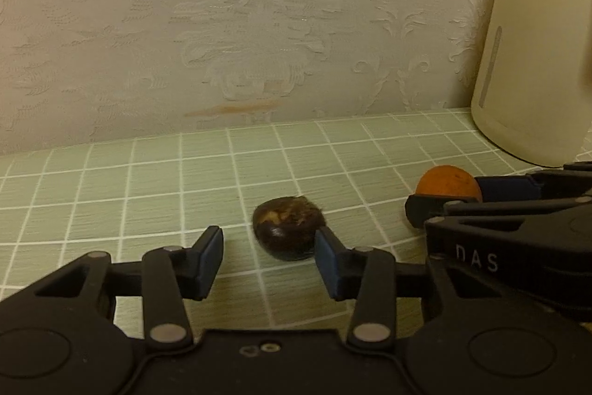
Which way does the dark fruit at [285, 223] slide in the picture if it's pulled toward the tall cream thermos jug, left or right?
Right.
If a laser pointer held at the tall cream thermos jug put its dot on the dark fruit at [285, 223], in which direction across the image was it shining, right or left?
Left.
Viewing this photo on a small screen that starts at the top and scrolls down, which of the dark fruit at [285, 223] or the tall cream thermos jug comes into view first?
The tall cream thermos jug.
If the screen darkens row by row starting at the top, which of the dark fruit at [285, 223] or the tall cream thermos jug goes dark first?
The tall cream thermos jug.
